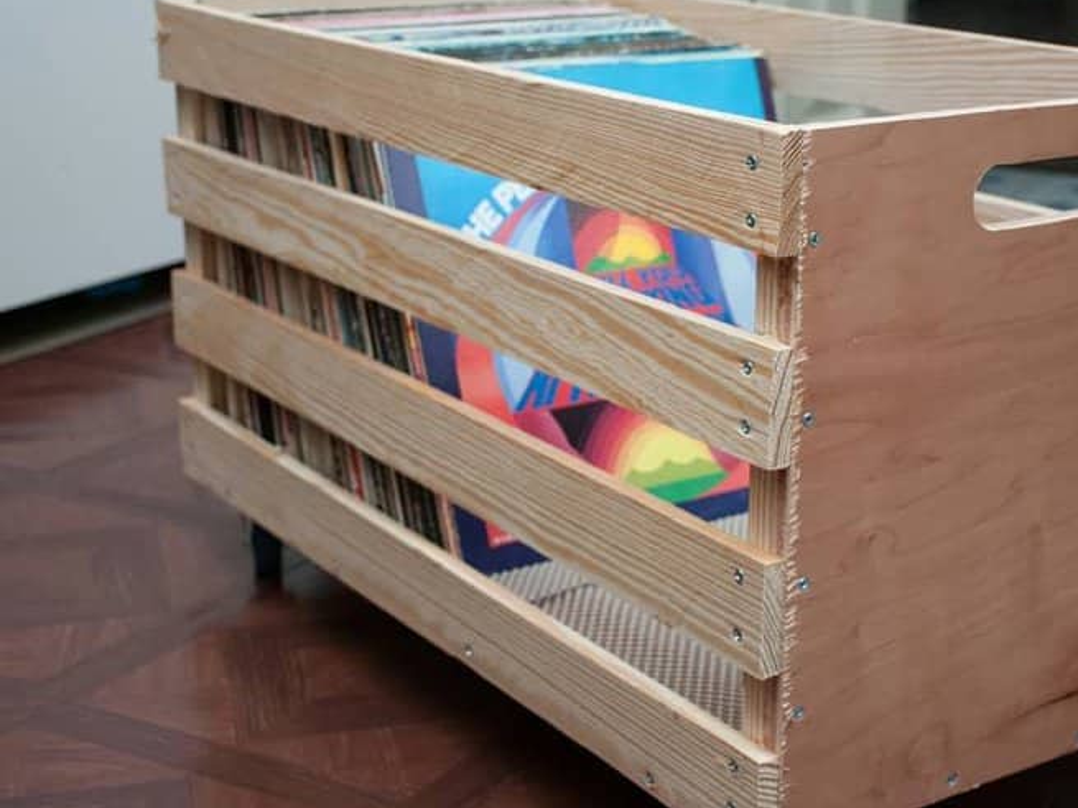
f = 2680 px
Question: How much distance separates the camera from the colorful album artwork, in m? Answer in a sentence.
Answer: That's 1.62 metres.

Question: What's the range from the camera to the wood slat at (912, 56), in m? Tell me briefly.
Answer: Looks like 1.53 metres.

Question: Check which of the spot at (438, 598) and the spot at (25, 364) is farther from the camera. Answer in a sentence.
Answer: The spot at (25, 364), it's more distant.

Question: Which one is more distant from the lens: the spot at (914, 269) or the spot at (367, 351)? Answer in a sentence.
Answer: That's the spot at (367, 351).

Question: Between the wood slat at (912, 56) and the colorful album artwork at (609, 260), what's the distance, in m? Tell me briefly.
Answer: About 0.23 metres apart.

Question: Estimate, in the real 3D scene, the distance from the spot at (914, 269) to the spot at (438, 598). Answer in m. Tell me briefly.
Answer: About 0.37 metres apart.

